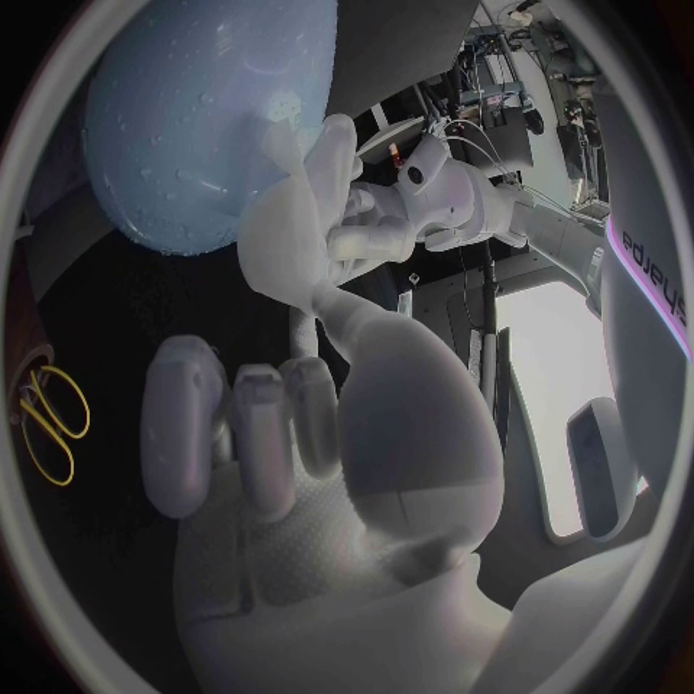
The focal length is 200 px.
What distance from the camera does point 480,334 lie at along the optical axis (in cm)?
52.8

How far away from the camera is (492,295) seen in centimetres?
52.1

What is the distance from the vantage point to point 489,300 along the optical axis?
52.4cm

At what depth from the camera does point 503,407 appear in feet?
1.359

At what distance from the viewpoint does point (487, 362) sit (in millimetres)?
482

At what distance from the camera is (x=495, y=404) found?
1.452 feet

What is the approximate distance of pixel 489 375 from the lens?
0.469m

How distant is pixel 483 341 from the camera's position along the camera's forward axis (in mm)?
512
